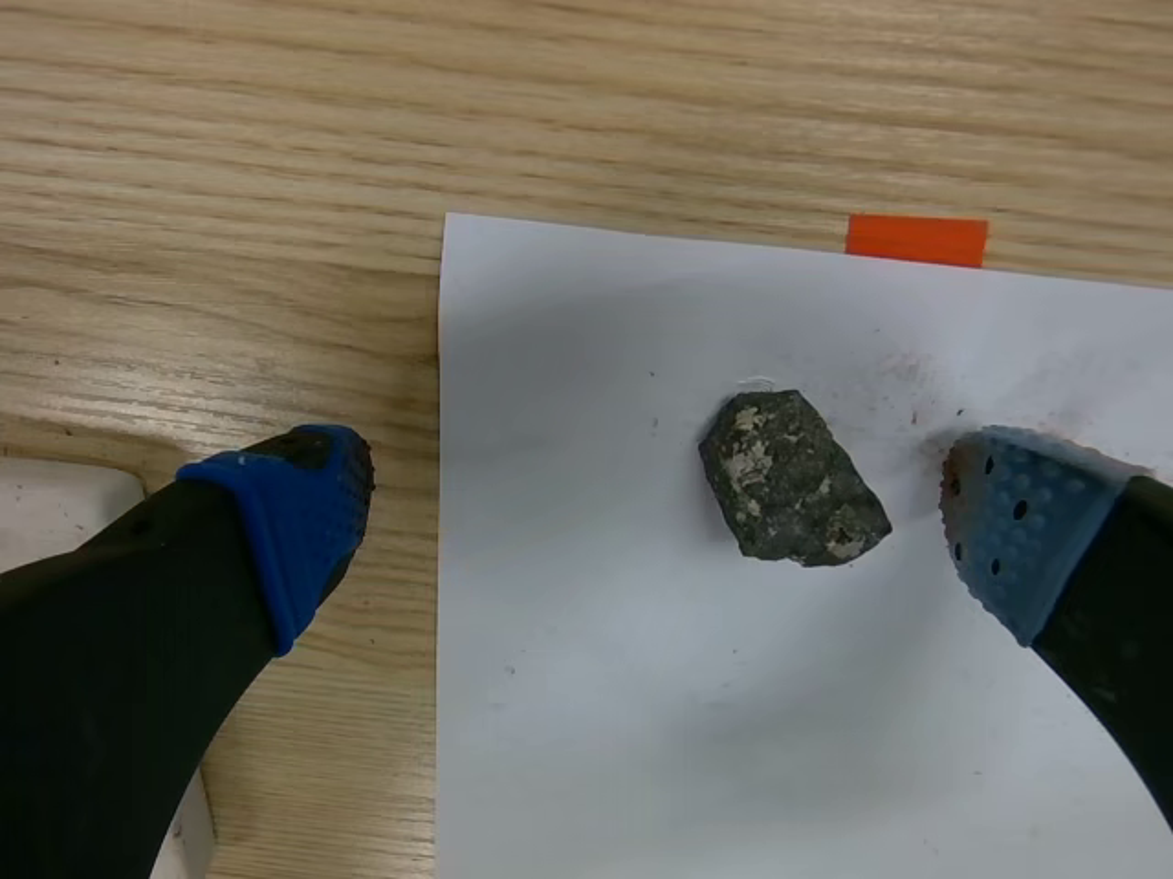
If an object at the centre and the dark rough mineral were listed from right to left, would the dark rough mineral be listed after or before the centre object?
Before

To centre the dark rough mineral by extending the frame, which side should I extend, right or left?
Right

